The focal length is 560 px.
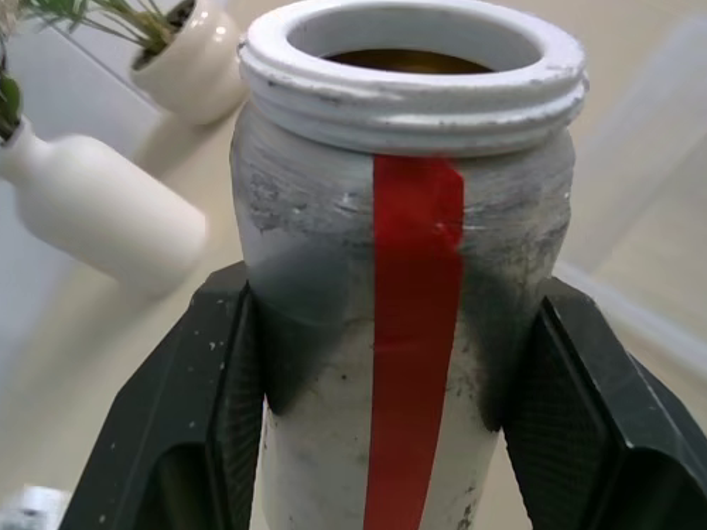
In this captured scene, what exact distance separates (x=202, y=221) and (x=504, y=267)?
0.38 meters

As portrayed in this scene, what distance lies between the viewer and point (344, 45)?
0.08m

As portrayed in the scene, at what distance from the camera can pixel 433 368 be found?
69 millimetres

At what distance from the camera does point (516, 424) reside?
8.3 centimetres

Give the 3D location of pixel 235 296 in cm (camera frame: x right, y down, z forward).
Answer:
(-1.6, 0.4, 7.6)

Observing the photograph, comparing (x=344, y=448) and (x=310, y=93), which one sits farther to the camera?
(x=344, y=448)

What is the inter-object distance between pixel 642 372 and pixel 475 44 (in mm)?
47

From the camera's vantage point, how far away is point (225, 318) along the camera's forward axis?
72 mm

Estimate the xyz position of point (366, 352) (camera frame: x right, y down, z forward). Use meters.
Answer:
(0.002, 0.010, 0.067)

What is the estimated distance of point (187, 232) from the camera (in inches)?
15.89

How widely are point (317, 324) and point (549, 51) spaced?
43mm

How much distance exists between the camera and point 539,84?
58mm

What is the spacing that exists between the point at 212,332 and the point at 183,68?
0.45 meters

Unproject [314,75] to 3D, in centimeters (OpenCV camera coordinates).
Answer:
(-0.4, -2.0, 5.7)

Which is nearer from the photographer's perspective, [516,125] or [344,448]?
[516,125]

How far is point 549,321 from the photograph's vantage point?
0.07m

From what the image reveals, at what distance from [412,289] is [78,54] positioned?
0.56 m

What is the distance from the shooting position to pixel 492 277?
64 mm

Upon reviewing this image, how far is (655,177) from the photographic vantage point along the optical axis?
0.22 m

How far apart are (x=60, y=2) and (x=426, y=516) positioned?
475 millimetres
